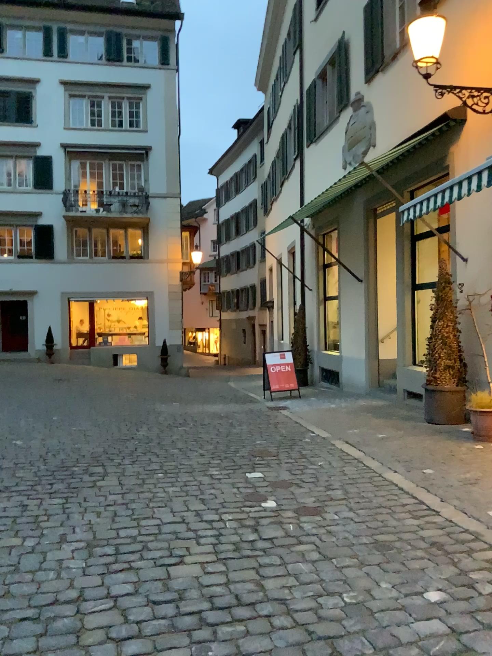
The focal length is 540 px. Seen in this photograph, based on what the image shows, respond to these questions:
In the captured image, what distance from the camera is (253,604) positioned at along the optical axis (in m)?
2.60

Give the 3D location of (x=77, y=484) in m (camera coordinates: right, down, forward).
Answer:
(-1.38, 1.35, 4.47)

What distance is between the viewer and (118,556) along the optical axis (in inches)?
122

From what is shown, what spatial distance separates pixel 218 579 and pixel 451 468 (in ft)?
9.21

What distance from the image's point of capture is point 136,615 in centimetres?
249

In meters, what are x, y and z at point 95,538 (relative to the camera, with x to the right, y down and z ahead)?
(-0.93, 1.35, 3.37)

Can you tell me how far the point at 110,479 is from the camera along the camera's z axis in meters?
4.62

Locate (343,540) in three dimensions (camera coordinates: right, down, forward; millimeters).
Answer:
(609, 1360, 3359)

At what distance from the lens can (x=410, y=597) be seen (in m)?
2.66

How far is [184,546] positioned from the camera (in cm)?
327

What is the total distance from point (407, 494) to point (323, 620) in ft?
6.53

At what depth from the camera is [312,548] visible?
3.24 m

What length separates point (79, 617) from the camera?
2.46 m

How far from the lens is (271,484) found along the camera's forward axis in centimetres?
457
